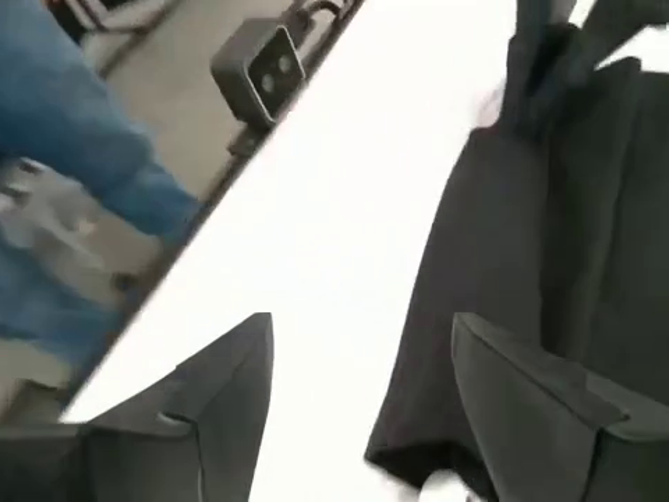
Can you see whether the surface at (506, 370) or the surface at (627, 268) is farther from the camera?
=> surface at (627, 268)
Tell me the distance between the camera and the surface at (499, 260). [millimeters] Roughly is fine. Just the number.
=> 206
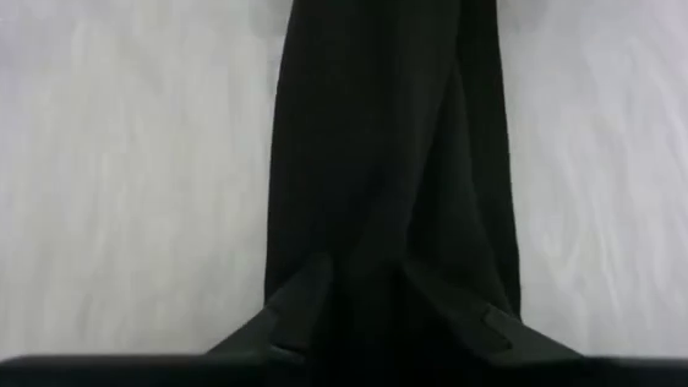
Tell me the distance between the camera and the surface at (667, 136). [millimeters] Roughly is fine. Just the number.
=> 140
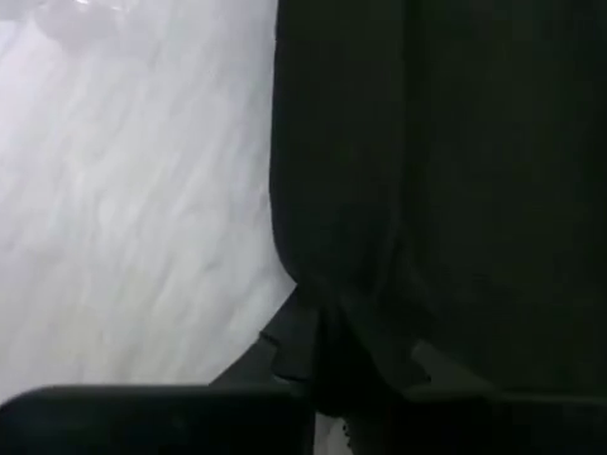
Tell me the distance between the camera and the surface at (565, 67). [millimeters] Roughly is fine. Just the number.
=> 149
